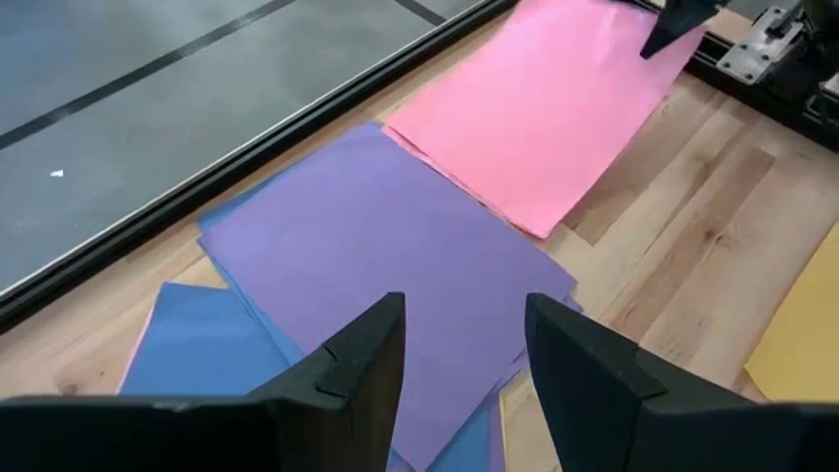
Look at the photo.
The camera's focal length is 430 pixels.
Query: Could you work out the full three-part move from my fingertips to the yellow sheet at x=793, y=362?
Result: right 0.328 metres, down 0.181 metres, forward 0.227 metres
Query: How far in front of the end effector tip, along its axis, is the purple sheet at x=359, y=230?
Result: 0.320 metres
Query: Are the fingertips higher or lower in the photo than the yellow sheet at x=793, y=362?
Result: higher
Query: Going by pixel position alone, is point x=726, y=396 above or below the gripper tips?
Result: below
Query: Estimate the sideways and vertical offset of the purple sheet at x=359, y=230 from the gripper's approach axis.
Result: left 0.076 metres, down 0.086 metres
